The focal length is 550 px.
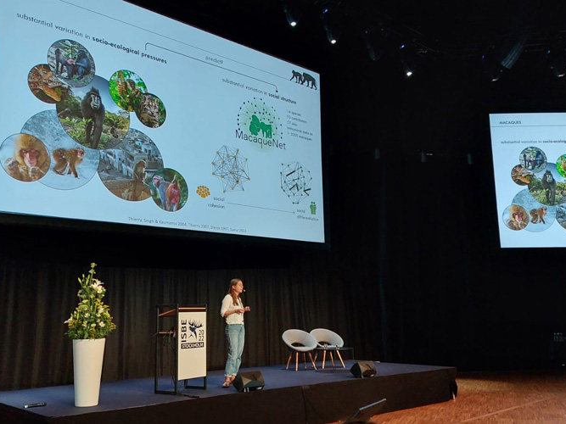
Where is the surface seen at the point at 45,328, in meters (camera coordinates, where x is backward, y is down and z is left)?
(-5.23, 1.14, 2.33)

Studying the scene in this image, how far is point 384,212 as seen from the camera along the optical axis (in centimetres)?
881

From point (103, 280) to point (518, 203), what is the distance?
6.17 meters

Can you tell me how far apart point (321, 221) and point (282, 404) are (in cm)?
308

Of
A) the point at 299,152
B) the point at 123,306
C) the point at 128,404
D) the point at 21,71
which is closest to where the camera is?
the point at 128,404

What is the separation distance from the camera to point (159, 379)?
5.59m

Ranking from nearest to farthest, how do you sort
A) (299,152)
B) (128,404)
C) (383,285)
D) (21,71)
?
(128,404)
(21,71)
(299,152)
(383,285)

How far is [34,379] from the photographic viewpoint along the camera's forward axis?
5070 millimetres

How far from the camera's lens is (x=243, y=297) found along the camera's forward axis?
7020mm

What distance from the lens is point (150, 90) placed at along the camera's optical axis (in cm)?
562

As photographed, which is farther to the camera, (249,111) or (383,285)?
(383,285)

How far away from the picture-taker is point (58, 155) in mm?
4853

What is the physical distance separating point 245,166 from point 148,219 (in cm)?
151

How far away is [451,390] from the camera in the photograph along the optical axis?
246 inches

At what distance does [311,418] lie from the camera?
484 centimetres

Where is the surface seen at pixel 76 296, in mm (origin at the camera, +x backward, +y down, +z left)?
(-5479, 864, 2110)

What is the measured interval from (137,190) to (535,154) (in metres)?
6.25

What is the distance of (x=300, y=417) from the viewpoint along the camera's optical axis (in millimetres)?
4774

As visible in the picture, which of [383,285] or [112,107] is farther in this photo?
[383,285]

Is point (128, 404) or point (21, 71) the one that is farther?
point (21, 71)

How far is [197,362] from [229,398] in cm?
40

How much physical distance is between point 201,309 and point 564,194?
638 centimetres

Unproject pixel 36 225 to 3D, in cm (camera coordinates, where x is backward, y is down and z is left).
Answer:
(-462, 11, 214)
